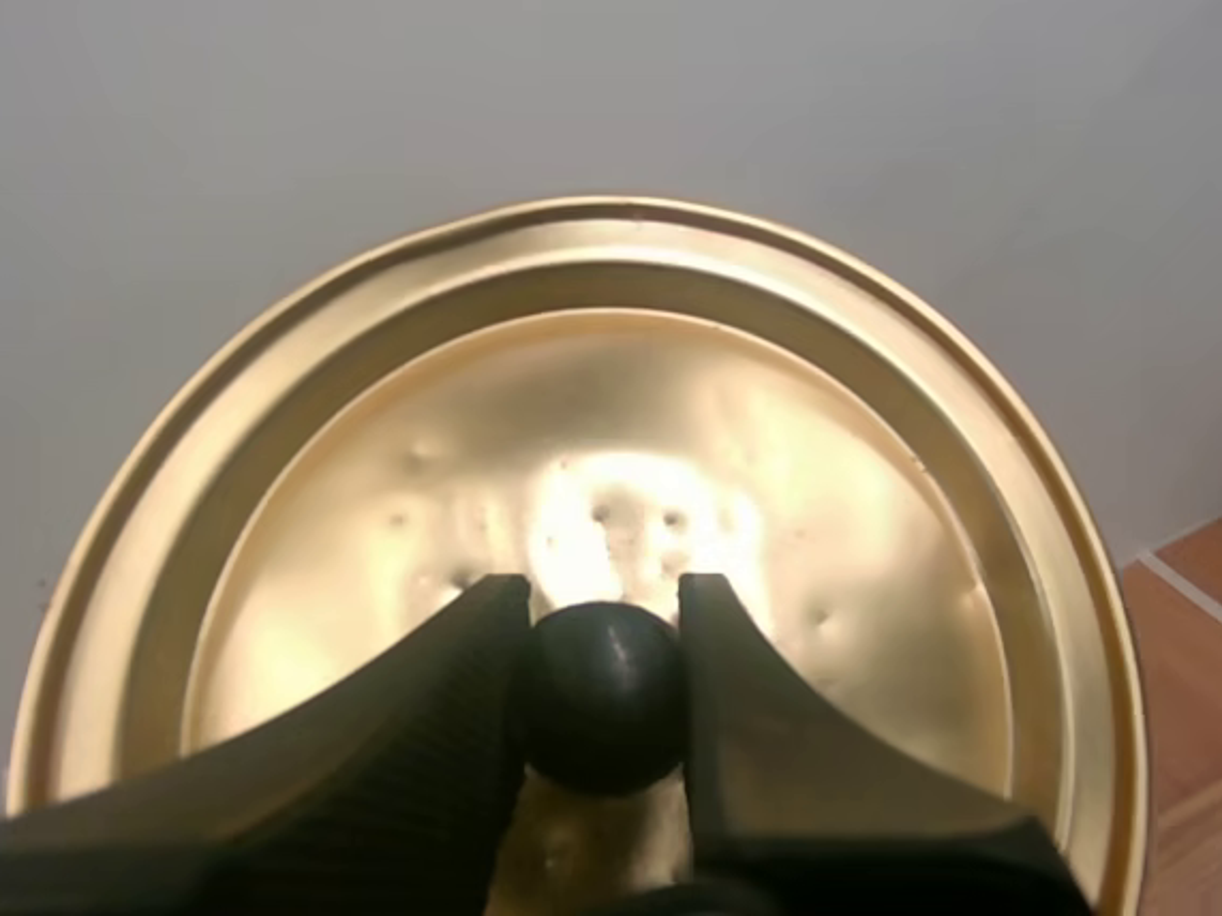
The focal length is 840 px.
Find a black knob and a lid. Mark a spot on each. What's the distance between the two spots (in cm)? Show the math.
Black knob: at (600, 711), depth ≈ 11.2 cm
Lid: at (589, 397), depth ≈ 14.9 cm
Difference across the image ≈ 4.3 cm
Depth difference = 14.9 − 11.2 = 3.7 cm
Total distance = √(difference across the image² + depth difference²) = √(4.3² + 3.7²) = 5.7 cm
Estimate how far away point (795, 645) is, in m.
0.141
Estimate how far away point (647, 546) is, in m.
0.143
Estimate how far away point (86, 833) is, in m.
0.057
